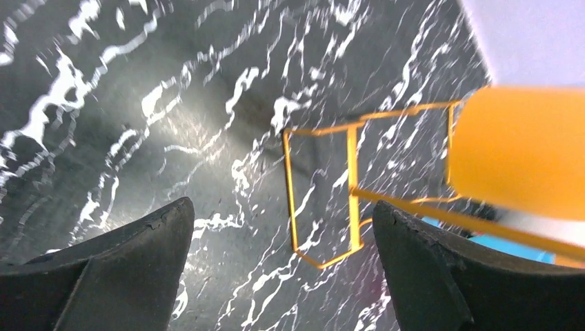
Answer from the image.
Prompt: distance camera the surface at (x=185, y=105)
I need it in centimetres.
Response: 26.5

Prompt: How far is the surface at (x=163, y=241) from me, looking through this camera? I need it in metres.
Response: 0.113

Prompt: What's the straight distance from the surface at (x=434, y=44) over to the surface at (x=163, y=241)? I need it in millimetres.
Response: 488

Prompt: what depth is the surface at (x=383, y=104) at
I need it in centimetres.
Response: 41.0

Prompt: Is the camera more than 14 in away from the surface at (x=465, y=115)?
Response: no

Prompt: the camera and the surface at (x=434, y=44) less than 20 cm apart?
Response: no

